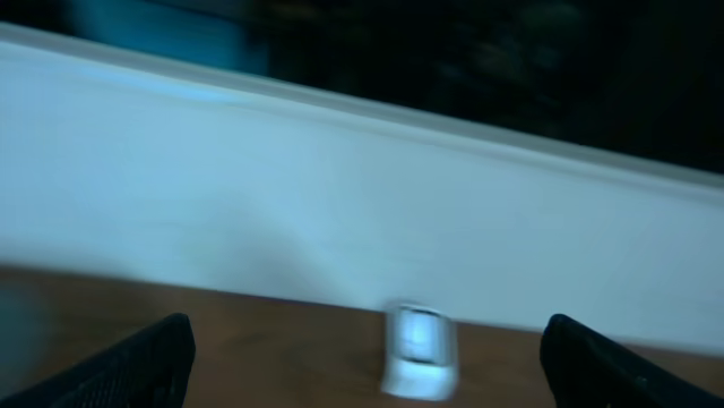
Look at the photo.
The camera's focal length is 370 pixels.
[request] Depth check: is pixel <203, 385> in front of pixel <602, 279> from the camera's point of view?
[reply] yes
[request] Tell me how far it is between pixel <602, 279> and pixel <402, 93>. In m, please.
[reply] approx. 0.50 m
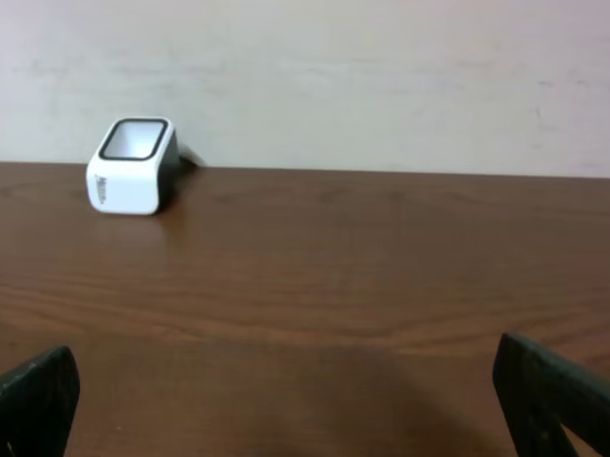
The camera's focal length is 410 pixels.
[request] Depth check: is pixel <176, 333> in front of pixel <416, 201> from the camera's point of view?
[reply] yes
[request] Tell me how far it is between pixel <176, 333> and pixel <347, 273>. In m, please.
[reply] approx. 0.17 m
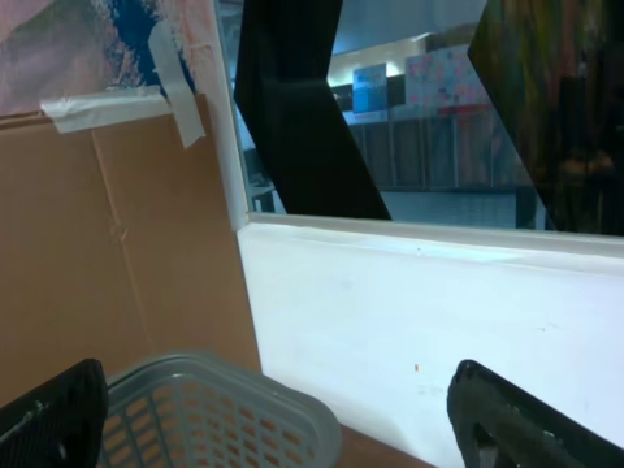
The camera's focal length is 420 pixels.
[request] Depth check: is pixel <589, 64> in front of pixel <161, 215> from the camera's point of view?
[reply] yes
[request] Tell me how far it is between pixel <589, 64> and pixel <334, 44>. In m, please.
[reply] approx. 0.31 m
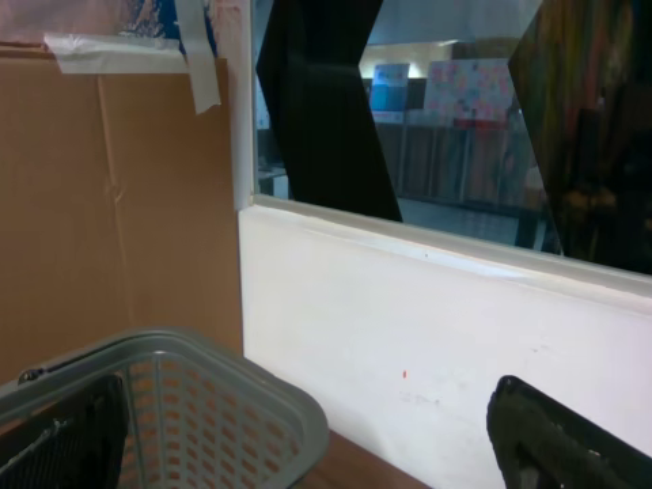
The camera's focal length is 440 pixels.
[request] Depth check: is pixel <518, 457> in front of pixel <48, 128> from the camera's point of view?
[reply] yes
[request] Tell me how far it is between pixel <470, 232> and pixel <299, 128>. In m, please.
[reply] approx. 0.32 m
